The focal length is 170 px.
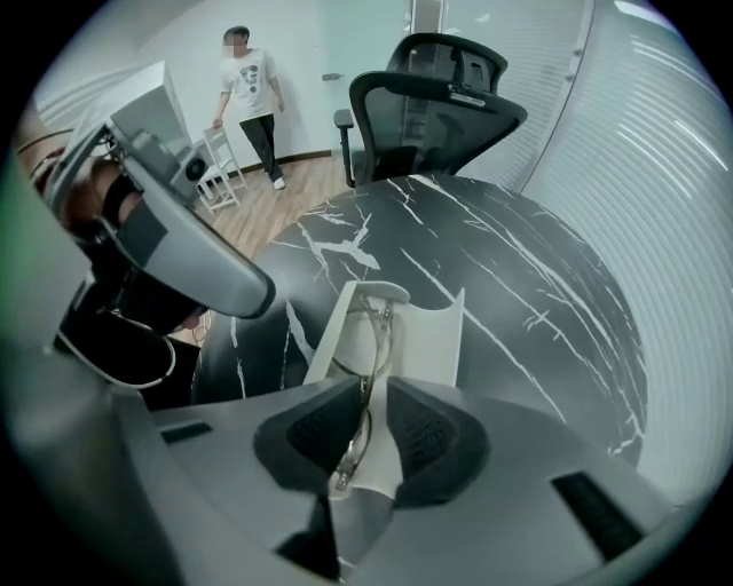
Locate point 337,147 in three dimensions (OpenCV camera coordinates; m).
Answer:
(-0.427, -1.760, 1.756)

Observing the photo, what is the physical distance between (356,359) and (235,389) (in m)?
0.12

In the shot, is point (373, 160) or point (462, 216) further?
point (373, 160)

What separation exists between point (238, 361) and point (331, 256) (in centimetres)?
14.6

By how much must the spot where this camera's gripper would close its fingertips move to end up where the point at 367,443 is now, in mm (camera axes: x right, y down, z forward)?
(3, 75, 9)

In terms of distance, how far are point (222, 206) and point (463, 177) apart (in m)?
2.22

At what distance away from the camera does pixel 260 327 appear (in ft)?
0.50

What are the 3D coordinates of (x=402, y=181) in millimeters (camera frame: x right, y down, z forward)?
(56, -197, 282)

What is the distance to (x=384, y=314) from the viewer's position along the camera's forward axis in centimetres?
15.9

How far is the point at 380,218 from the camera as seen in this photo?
8.92 inches

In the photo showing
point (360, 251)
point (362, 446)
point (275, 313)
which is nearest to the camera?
point (362, 446)

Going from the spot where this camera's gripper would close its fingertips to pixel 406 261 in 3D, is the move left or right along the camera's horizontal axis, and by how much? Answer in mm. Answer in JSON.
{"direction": "right", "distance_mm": 45}

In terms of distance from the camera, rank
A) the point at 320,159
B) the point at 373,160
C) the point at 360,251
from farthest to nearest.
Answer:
the point at 320,159 > the point at 373,160 > the point at 360,251

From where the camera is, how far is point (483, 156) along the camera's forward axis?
2.011 ft

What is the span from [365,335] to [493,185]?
411 mm

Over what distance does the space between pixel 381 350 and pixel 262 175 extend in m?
2.52

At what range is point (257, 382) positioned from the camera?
12.6 cm

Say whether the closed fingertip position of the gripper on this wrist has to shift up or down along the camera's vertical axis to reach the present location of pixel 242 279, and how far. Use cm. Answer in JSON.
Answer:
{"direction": "up", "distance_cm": 5.7}

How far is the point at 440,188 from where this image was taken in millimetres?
274

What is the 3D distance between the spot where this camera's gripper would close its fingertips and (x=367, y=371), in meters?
0.04

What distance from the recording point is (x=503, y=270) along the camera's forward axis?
0.19m

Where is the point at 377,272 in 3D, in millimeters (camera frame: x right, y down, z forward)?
(6, -18, 182)

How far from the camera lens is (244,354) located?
0.454 feet

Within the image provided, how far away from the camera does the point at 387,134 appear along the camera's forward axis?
42.9 centimetres

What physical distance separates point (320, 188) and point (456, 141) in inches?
55.14

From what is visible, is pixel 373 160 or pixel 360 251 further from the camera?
pixel 373 160

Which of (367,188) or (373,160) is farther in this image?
(373,160)
